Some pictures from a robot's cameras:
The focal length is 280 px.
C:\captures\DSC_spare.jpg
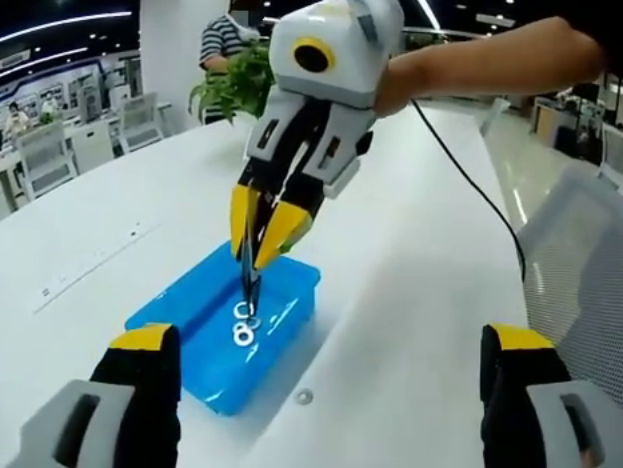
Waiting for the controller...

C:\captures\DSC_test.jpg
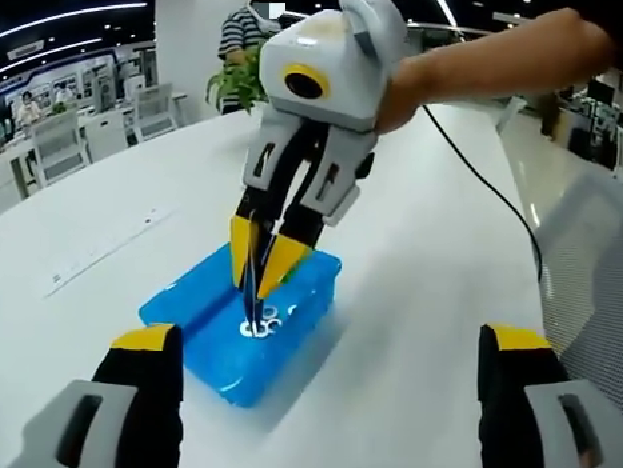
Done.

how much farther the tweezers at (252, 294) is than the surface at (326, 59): 66 millimeters
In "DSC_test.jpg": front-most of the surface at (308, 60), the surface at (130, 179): The surface at (308, 60)
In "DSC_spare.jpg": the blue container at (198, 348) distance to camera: 252 millimeters
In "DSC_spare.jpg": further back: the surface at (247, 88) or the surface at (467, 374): The surface at (247, 88)
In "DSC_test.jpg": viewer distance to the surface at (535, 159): 2928 millimeters
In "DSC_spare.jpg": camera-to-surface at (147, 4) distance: 2119 millimeters
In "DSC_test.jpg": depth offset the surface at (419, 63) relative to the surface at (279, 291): -117 millimeters
